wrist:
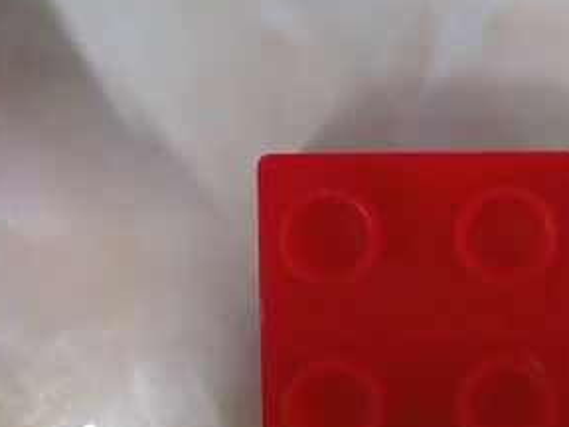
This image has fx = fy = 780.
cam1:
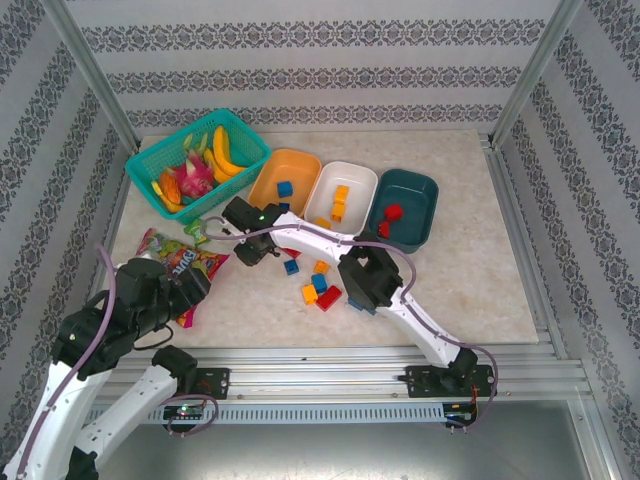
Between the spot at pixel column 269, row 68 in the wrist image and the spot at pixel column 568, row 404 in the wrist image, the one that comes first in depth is the spot at pixel column 568, row 404 in the wrist image.
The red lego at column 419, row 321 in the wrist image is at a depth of 7.2 cm.
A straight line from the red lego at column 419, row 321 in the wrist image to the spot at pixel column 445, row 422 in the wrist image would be 1.0 cm long.
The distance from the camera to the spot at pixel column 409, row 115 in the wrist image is 9.3 cm.
